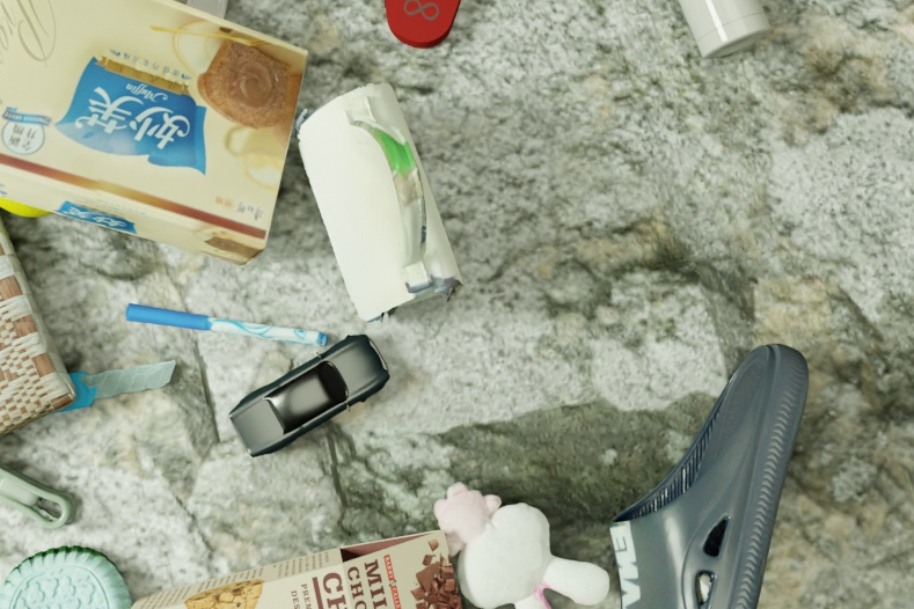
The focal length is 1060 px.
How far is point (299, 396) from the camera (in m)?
0.711
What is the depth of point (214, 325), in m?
0.738
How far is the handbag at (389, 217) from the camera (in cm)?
68.5
